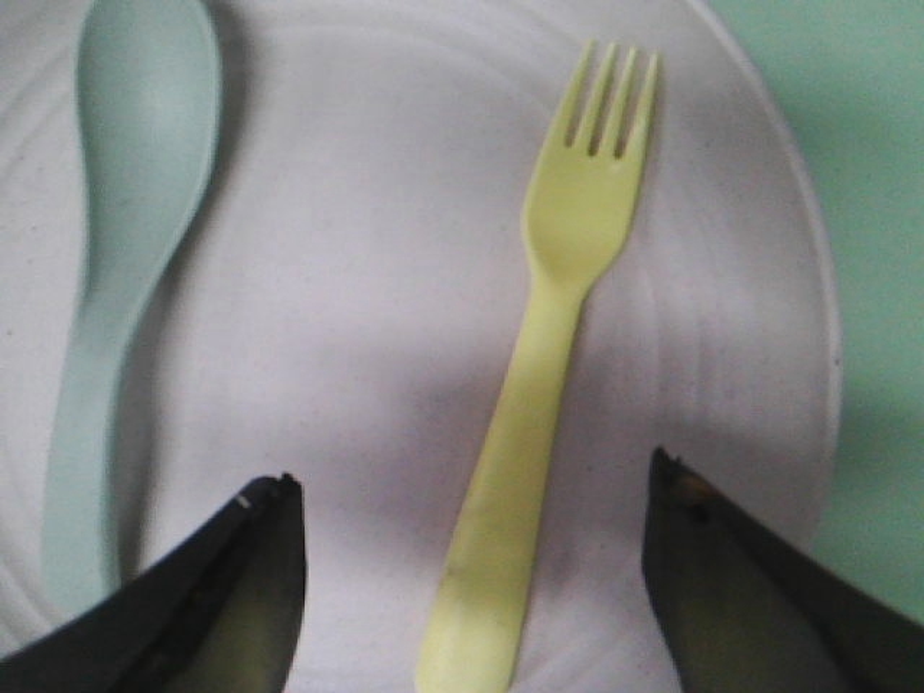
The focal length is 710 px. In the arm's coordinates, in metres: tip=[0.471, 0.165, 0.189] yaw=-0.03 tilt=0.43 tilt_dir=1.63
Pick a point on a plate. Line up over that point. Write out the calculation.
Plate: pixel (348, 289)
Going straight down, the gripper lands at: (482, 478)
Error right in the image: about -0.033 m
Error up in the image: about 0.047 m
Image right, in the arm's axes = (cos(yaw), sin(yaw)) = (cos(-0.03), sin(-0.03)) = (1.000, -0.030)
Image up, in the arm's axes = (-sin(yaw), cos(yaw)) = (0.030, 1.000)
Move = error right * image right + error up * image up = -0.033 * (1.000, -0.030) + 0.047 * (0.030, 1.000) = (-0.032, 0.048) m
Target = tip + move = (0.471, 0.165) + (-0.032, 0.048) = (0.439, 0.213) m
Distance to move = sqrt((-0.032)^2 + 0.048^2) = 0.058 m
Lined up already (within 0.02 m)? 0.058 >= 0.02, so no
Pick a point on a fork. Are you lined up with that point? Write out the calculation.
Fork: pixel (542, 381)
Going straight down, the gripper lands at: (482, 478)
Error right in the image: about 0.014 m
Error up in the image: about 0.023 m
Image right, in the arm's axes = (cos(yaw), sin(yaw)) = (cos(-0.03), sin(-0.03)) = (1.000, -0.030)
Image up, in the arm's axes = (-sin(yaw), cos(yaw)) = (0.030, 1.000)
Move = error right * image right + error up * image up = 0.014 * (1.000, -0.030) + 0.023 * (0.030, 1.000) = (0.015, 0.023) m
Target = tip + move = (0.471, 0.165) + (0.015, 0.023) = (0.486, 0.188) m
Distance to move = sqrt(0.015^2 + 0.023^2) = 0.027 m
Lined up (within 0.02 m)? 0.027 >= 0.02, so no
